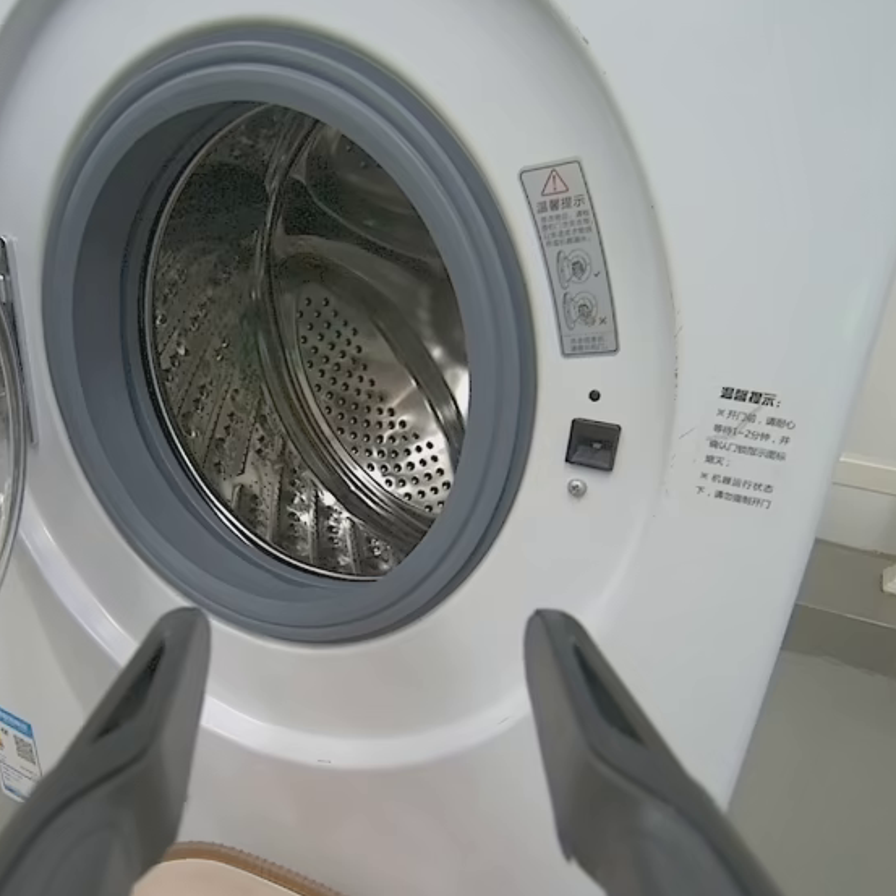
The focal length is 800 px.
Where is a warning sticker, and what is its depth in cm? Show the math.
Location: (554, 185)
Opposite edges: (551, 165), (595, 354)
Span in the image = √((595 − 551)² + (354 − 165)²) = 194 px
Physical span ≈ 7.9 cm
Distance = focal length × physical span ÷ span in the image = 800 × 7.9 ÷ 194 = 32.6 cm
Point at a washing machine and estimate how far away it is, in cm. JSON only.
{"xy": [287, 287], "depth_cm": 74.8}
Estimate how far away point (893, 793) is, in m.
0.787
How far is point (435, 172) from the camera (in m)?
0.346
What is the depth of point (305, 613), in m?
0.479
